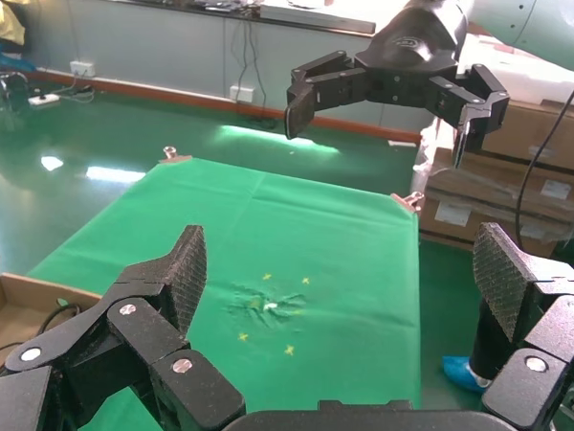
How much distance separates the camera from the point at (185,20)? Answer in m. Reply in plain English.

2.72m from the camera.

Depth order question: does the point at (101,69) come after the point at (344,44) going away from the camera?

yes

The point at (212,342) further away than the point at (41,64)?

no

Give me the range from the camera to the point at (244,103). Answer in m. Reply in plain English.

Approximately 2.95m.

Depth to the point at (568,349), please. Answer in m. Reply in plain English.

That's 0.09m.

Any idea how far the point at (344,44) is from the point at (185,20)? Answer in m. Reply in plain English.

1.06m

